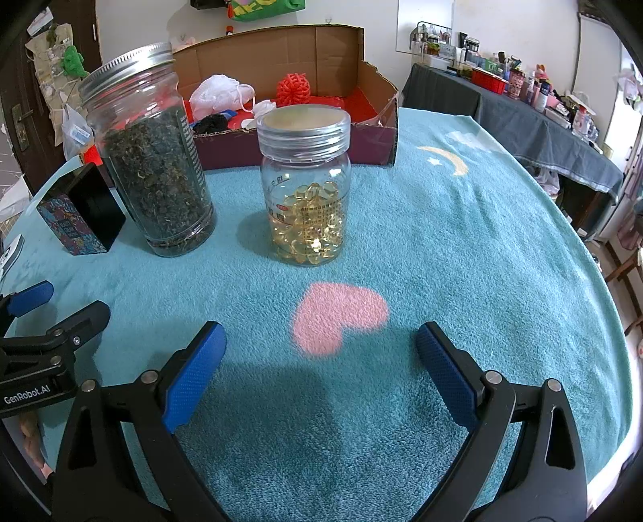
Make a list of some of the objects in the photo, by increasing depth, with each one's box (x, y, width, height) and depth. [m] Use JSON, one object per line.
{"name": "glass jar with dried tea", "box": [79, 43, 137, 214], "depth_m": 0.080}
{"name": "glass jar with dried tea", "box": [257, 104, 94, 161], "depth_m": 0.095}
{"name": "white plastic bag", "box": [189, 75, 66, 46], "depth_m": 0.279}
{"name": "red mesh ball", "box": [276, 73, 34, 34], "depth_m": 0.286}
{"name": "open cardboard box", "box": [174, 24, 223, 146], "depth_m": 0.313}
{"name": "red plastic basket", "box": [471, 69, 36, 25], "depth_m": 0.612}

